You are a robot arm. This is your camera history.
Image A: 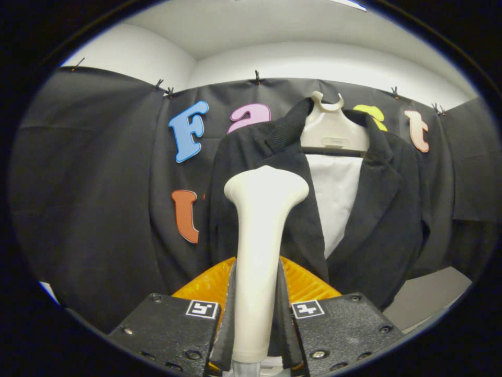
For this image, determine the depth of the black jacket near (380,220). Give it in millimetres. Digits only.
187
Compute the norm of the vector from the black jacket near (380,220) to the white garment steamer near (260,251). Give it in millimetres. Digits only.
196
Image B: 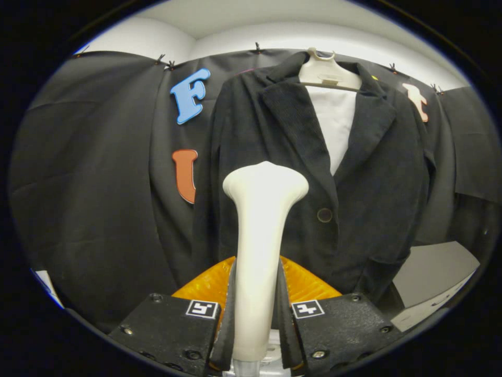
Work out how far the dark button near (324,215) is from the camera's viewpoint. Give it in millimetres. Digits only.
209
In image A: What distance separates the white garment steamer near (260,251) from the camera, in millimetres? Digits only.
110
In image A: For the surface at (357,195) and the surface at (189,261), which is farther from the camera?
surface at (189,261)
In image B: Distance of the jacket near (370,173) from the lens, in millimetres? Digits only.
191
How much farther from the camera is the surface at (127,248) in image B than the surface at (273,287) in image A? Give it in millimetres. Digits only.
548
